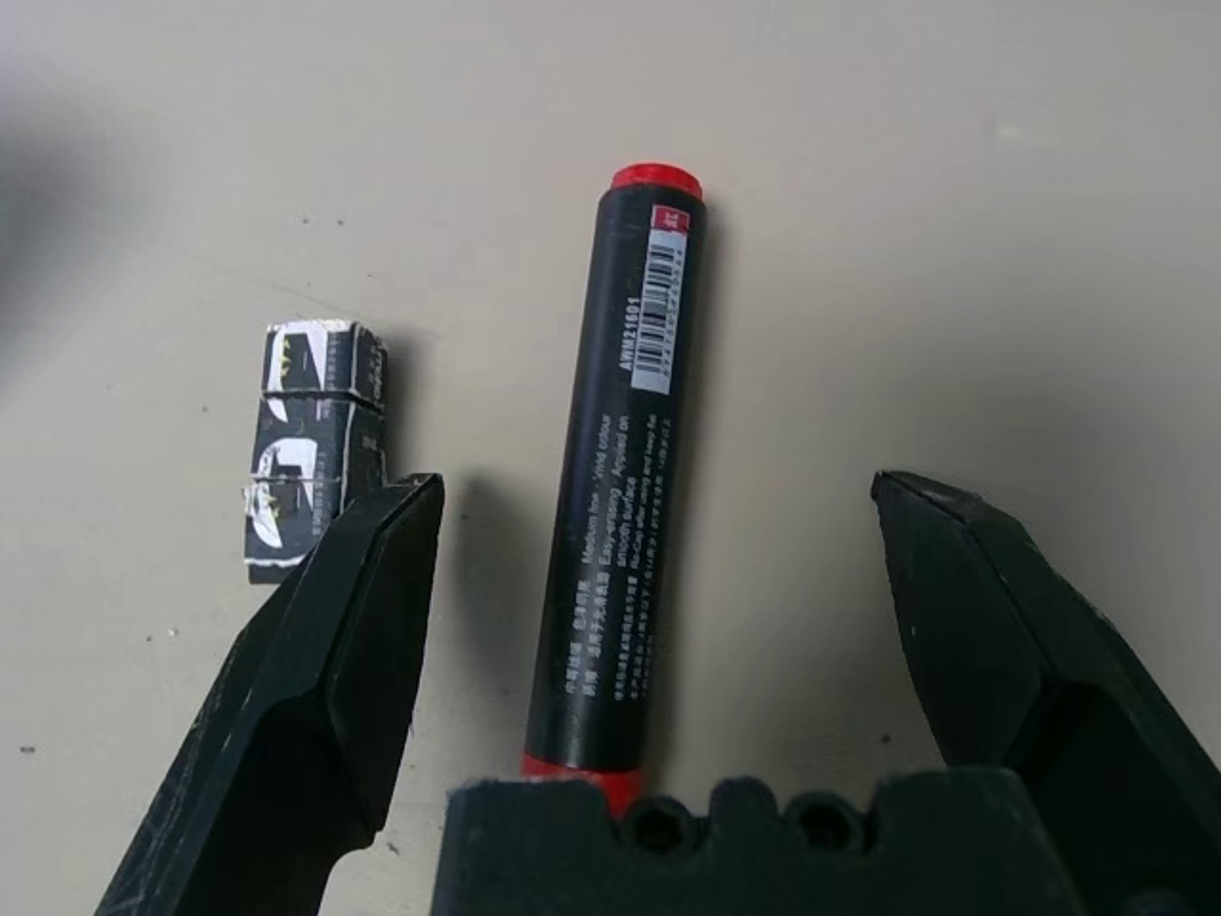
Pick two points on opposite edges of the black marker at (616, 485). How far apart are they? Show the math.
True size: about 1.7 cm
Endpoints: (561, 479), (671, 492)
Size in the image = sqrt((671 - 561)^2 + (492 - 479)^2) = 111 px
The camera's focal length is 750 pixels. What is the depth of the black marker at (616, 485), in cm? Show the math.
Distance from the camera = focal length * true size / size in the image = 750 * 1.7 / 111 = 11.5 cm
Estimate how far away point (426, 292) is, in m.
0.14
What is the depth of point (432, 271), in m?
0.14
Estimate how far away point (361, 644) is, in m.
0.08
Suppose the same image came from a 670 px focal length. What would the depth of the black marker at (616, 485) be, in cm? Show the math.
Distance from the camera = focal length * true size / size in the image = 670 * 1.7 / 111 = 10.3 cm
